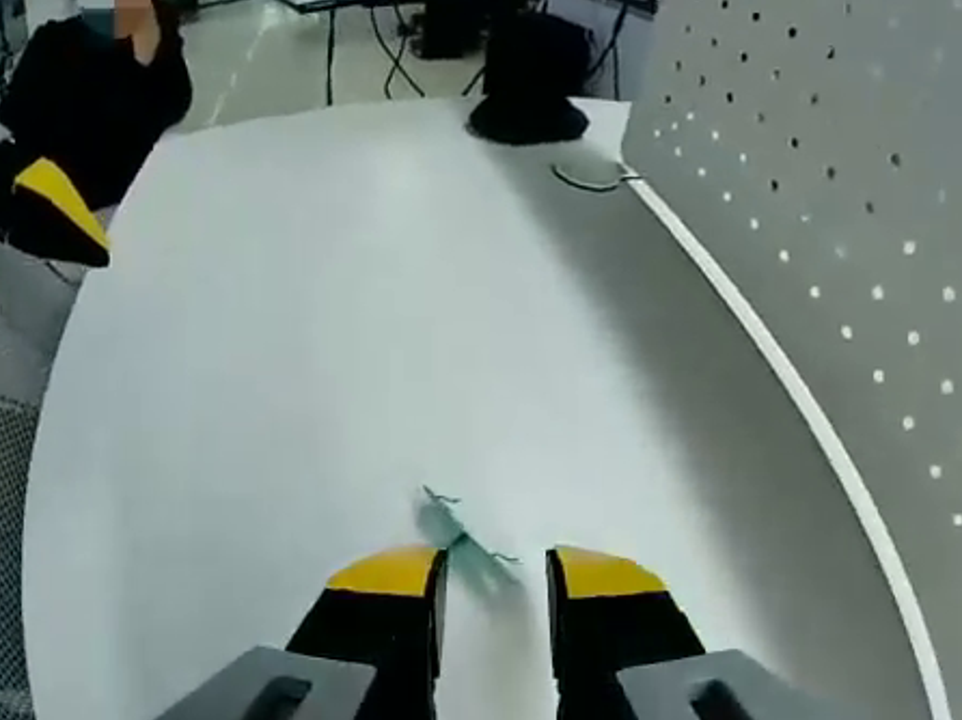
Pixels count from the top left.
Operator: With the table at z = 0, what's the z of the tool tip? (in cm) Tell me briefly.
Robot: The tips are 2.1 centimetres up.
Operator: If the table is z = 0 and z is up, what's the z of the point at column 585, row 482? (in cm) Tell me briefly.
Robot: Its height is 0.0 centimetres.
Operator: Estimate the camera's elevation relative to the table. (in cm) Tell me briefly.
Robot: The camera is at 15.2 centimetres.
